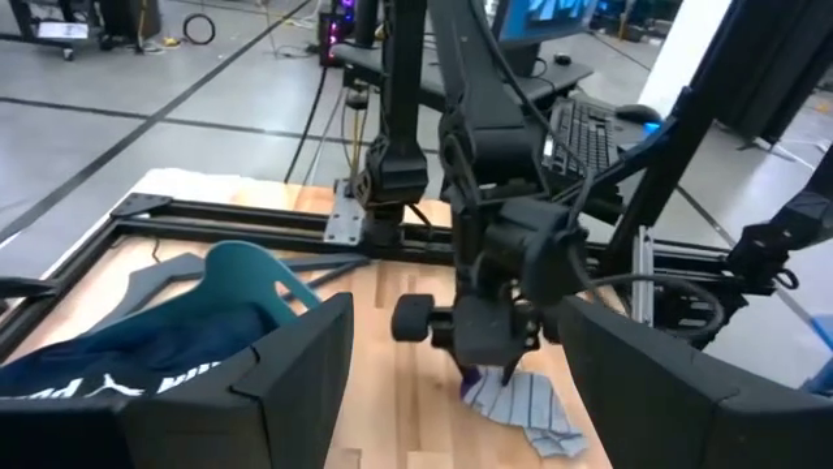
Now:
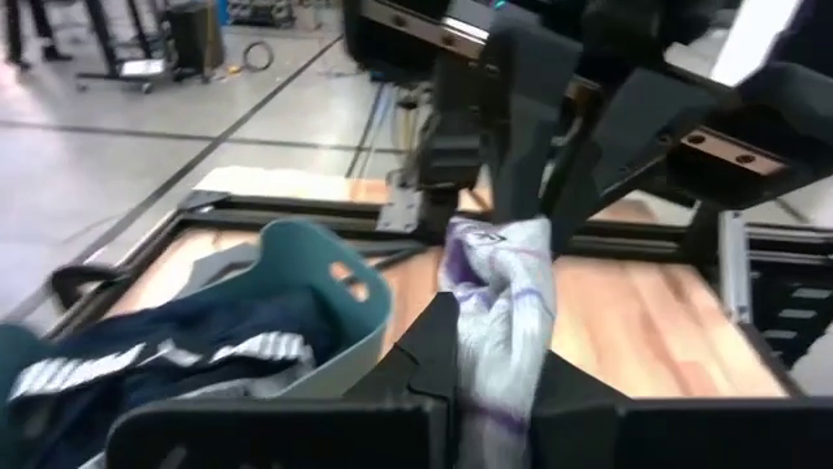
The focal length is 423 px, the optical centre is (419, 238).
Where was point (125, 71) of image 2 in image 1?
[42, 32]
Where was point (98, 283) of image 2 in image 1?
[23, 298]
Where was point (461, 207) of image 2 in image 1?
[405, 221]
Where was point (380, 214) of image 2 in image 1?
[326, 225]
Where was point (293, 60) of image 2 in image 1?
[238, 36]
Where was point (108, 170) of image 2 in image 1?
[22, 145]
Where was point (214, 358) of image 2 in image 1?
[158, 390]
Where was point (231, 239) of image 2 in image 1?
[171, 248]
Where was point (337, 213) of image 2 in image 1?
[282, 221]
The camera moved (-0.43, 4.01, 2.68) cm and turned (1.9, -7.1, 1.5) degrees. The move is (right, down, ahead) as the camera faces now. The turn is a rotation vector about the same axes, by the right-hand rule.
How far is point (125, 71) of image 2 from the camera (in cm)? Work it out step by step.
Match in image 1: (42, 32)
Lens distortion: small
Corrected for the turn = (42, 32) rotated by (-1.9, 7.1, -1.5) degrees = (127, 75)
Parallax in y = 75 - 71 = 4 px, too small to triangulate
Depth by eye ~ 354.4 cm
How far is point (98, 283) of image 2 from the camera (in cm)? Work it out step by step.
Match in image 1: (23, 298)
Lens distortion: small
Corrected for the turn = (23, 298) rotated by (-1.9, 7.1, -1.5) degrees = (111, 315)
Parallax in y = 315 - 283 = 32 px
Pixels from centre = 315 - 238 = 77 px
Depth = (focal length * move down - pixels from centre * move ahead) / parallax = (423 * 4.01 - 77 * 2.68) / 32 = (1696.23 - 206.36) / 32 = 1489.87 / 32 = 46.6 cm
